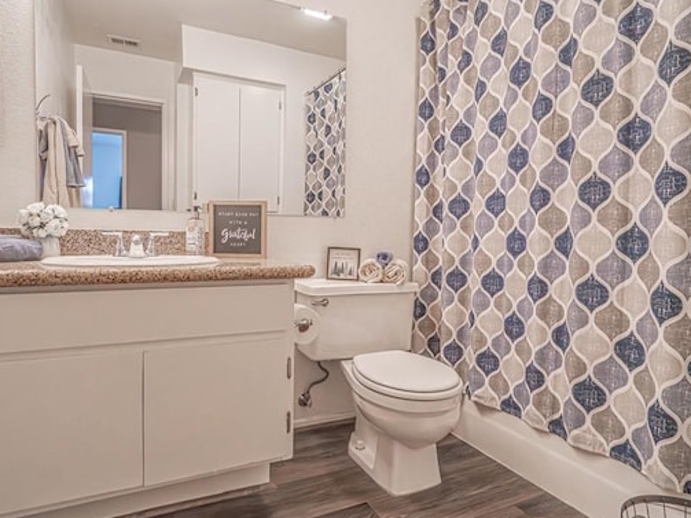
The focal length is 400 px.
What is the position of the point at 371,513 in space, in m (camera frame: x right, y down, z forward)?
(0.08, 0.86, 1.41)

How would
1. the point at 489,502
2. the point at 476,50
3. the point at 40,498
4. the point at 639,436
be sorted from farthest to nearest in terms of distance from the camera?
the point at 476,50
the point at 489,502
the point at 639,436
the point at 40,498

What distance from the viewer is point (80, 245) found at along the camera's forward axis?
146cm

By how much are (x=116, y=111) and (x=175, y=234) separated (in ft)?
1.75

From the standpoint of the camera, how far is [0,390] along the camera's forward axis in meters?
0.96

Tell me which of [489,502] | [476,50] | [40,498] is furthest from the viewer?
[476,50]

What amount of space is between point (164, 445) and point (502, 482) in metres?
1.26

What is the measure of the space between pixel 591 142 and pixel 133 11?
1.76 m

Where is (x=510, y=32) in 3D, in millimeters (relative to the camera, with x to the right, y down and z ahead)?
(647, -903, 1642)

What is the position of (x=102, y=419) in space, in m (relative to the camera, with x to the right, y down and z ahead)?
(-0.68, 0.45, 1.08)

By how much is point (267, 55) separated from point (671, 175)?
1548 mm

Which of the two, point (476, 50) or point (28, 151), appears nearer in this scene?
point (28, 151)

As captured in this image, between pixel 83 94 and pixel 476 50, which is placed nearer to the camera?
pixel 83 94

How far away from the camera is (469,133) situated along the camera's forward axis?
1844mm

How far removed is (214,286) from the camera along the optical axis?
1204mm

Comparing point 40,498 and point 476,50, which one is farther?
point 476,50

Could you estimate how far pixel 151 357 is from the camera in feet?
3.71

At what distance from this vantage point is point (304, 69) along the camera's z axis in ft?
6.12

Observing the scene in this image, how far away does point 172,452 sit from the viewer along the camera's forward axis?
119 cm

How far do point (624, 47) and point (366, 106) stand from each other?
41.0 inches

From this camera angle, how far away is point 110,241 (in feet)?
4.94

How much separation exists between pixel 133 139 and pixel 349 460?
1.60 metres

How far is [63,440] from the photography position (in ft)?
3.42
